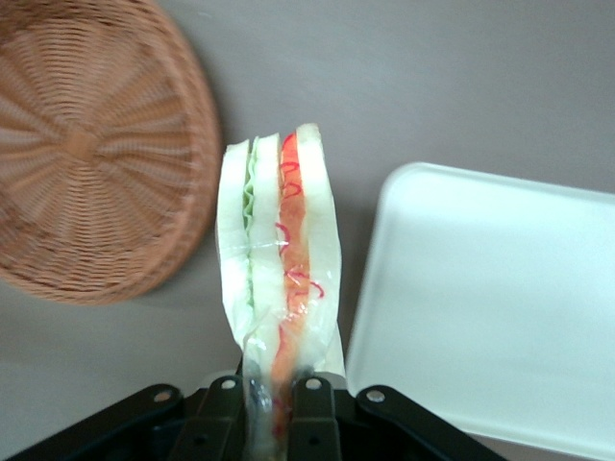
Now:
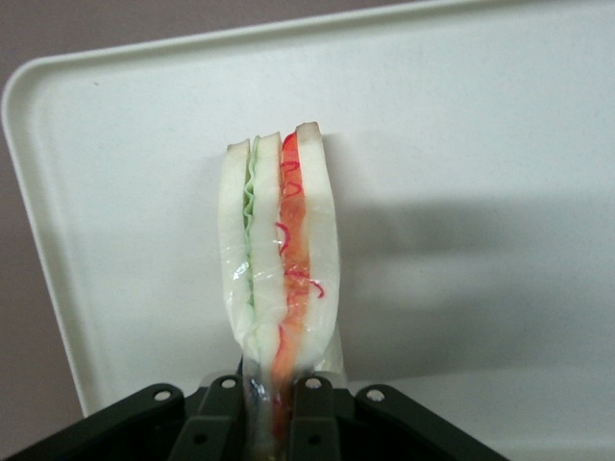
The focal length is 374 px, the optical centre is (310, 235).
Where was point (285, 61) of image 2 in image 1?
[564, 203]
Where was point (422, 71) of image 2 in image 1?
out of view
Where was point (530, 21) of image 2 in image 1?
out of view
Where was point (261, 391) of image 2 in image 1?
moved
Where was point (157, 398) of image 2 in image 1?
on the gripper
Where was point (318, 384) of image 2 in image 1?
on the gripper
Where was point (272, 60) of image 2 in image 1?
[557, 200]
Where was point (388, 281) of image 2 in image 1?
[569, 338]
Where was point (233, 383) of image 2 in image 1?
on the gripper
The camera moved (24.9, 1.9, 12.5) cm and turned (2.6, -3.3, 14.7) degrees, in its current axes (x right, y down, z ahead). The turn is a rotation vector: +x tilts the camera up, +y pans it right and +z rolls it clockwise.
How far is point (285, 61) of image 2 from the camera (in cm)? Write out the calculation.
Match in image 1: (564, 203)
Lens distortion: small
Corrected for the turn = (564, 203) rotated by (-2.6, 3.3, -14.7) degrees = (580, 151)
Parallax in x = 580 - 285 = 295 px
Pixels from centre = 580 - 310 = 270 px
Depth = (focal length * move right - pixels from centre * move ahead) / parallax = (374 * 24.9 - 270 * 12.5) / 295 = (9312.6 - 3375) / 295 = 5937.6 / 295 = 20.1 cm
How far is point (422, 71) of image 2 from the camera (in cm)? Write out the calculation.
Match in image 1: out of view, so can't triangulate
Depth ~ 19.3 cm
